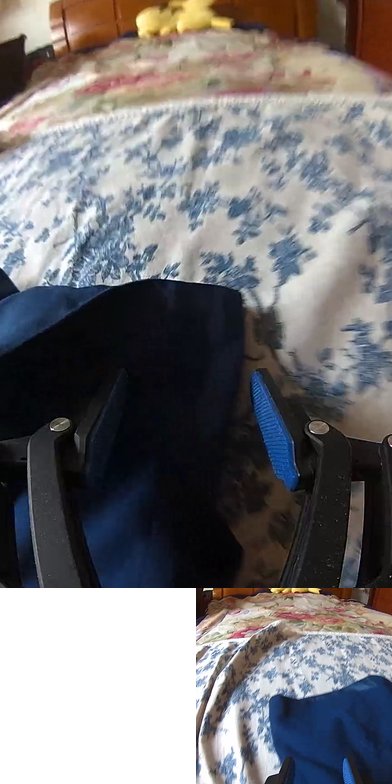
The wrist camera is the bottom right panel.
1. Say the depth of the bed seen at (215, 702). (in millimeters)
258 millimeters
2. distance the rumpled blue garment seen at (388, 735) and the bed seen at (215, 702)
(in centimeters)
27.9 centimeters
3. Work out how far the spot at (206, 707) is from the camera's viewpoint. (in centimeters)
24.7 centimeters
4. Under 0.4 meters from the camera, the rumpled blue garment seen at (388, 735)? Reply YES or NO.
YES
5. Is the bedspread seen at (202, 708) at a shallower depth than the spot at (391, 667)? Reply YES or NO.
YES
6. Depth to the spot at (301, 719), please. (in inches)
8.6 inches
